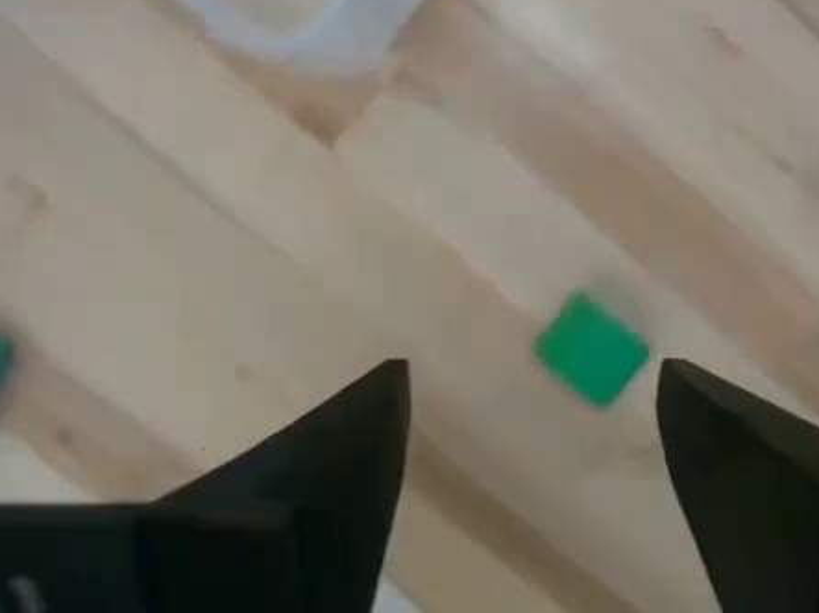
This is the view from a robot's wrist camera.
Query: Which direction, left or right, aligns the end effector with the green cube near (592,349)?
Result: The green cube near (592,349)? right.
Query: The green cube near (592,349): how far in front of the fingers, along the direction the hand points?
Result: 10.3cm or so.
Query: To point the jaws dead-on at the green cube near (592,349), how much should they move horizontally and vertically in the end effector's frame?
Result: The gripper should go 3.1cm right and 4.5cm down.
